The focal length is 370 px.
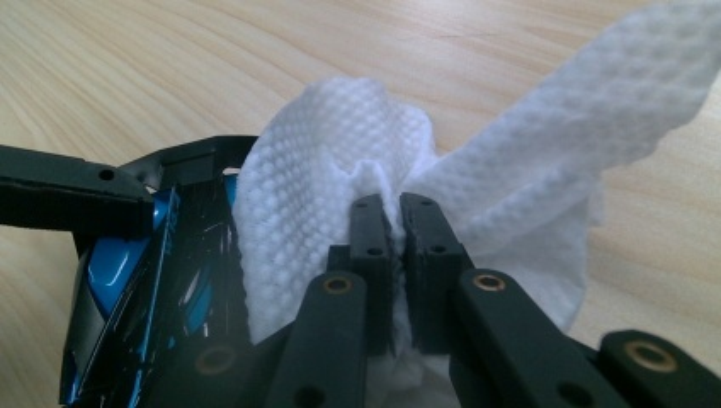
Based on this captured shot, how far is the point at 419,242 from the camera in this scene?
0.07m

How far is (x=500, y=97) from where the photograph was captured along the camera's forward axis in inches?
5.34

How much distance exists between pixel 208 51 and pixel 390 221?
0.15m

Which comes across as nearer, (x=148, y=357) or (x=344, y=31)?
(x=148, y=357)

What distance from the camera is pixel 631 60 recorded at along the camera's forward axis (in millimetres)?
66

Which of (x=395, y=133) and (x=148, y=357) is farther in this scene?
(x=395, y=133)

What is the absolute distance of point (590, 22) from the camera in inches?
5.73

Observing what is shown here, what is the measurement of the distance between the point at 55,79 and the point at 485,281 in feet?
0.77

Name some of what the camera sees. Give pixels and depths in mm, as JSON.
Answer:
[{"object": "tabletop", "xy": [255, 68], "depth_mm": 168}, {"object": "white textured wipe", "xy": [340, 162], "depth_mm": 95}]

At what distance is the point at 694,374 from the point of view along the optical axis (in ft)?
0.15

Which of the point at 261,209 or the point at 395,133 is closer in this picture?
the point at 261,209

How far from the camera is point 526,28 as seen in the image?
0.15 meters

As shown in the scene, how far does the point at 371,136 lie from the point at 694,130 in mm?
105

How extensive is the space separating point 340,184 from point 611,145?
0.193 ft

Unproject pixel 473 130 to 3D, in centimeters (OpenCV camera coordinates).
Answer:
(4.0, -2.6, 13.1)

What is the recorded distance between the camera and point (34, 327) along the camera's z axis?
0.408 feet

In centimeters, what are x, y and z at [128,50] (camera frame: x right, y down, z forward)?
(-12.2, -8.1, 19.3)

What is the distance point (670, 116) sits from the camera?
68 mm
